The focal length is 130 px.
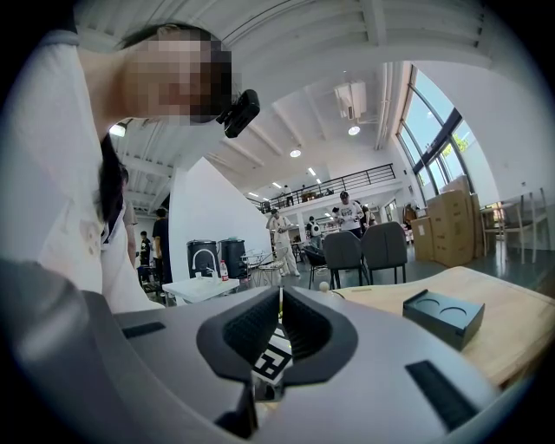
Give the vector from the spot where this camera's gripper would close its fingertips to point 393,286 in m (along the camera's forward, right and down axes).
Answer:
(0.483, 0.689, 0.337)

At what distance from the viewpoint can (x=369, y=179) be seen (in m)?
5.418

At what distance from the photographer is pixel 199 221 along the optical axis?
107.26 inches

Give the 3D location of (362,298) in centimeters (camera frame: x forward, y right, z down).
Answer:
(57.9, 44.6, 41.7)

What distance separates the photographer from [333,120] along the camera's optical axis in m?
4.633

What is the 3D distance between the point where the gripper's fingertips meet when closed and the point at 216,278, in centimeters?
139.2

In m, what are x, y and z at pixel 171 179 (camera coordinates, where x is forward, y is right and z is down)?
(2.220, -2.274, -0.896)

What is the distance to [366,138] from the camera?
17.222 feet

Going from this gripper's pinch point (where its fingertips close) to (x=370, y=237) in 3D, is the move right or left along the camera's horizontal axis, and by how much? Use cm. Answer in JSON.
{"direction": "right", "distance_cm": 85.7}

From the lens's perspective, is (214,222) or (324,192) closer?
(214,222)

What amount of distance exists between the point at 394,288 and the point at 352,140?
24.635 feet

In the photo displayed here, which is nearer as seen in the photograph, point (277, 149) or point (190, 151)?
point (190, 151)

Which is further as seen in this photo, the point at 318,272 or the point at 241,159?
the point at 241,159

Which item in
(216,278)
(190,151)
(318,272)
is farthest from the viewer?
(318,272)

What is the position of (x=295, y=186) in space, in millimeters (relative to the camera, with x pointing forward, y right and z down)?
(7947, 983, -2221)

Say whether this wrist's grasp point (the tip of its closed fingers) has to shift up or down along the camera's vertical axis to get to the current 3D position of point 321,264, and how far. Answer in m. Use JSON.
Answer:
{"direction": "down", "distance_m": 0.608}

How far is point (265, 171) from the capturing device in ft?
24.686

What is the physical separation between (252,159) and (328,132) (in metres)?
4.062

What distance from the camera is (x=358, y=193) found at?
5.760 meters

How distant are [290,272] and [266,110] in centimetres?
574.1

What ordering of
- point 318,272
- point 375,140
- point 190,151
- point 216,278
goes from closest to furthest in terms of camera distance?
1. point 216,278
2. point 190,151
3. point 318,272
4. point 375,140

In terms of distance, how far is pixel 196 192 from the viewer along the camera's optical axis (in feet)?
9.107

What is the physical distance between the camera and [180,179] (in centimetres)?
203.8

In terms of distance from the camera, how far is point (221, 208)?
135.69 inches

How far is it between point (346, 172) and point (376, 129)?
2579 mm

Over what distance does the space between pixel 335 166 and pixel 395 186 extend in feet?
10.236

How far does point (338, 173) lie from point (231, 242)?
240.35 inches
